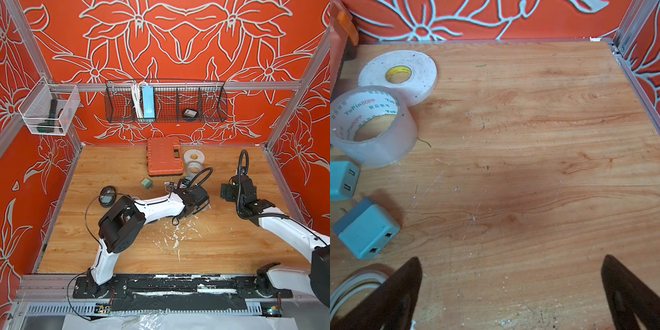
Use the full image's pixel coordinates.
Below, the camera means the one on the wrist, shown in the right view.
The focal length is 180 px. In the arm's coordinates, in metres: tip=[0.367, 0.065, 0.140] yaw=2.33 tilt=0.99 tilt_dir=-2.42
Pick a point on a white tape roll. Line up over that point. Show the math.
White tape roll: at (423, 83)
Going straight down, the gripper lands at: (505, 270)
Error right in the picture ≈ -0.147 m
Error up in the picture ≈ 0.256 m
Picture right, in the arm's axes = (cos(yaw), sin(yaw)) = (cos(2.33), sin(2.33)) = (-0.688, 0.725)
Picture up, in the arm's axes = (-sin(yaw), cos(yaw)) = (-0.725, -0.688)
Move = error right × picture right + error up × picture up = -0.147 × (-0.688, 0.725) + 0.256 × (-0.725, -0.688) = (-0.084, -0.283) m
New position = tip + move = (0.367, 0.065) + (-0.084, -0.283) = (0.283, -0.218) m
Length of the move = √((-0.084)² + (-0.283)²) = 0.295 m
Lined up already (within 0.02 m)? 0.295 ≥ 0.02, so no
